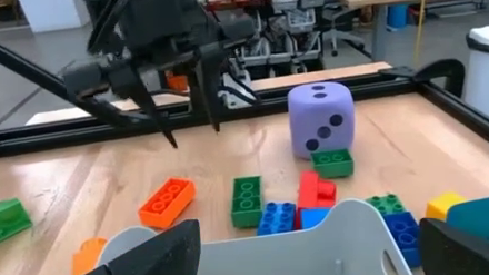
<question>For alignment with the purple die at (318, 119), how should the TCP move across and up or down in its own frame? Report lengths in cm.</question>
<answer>Shift 4.4 centimetres to the right and 4.0 centimetres down.</answer>
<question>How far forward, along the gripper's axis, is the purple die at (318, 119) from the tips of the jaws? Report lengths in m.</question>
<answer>0.339 metres along the approach axis.</answer>
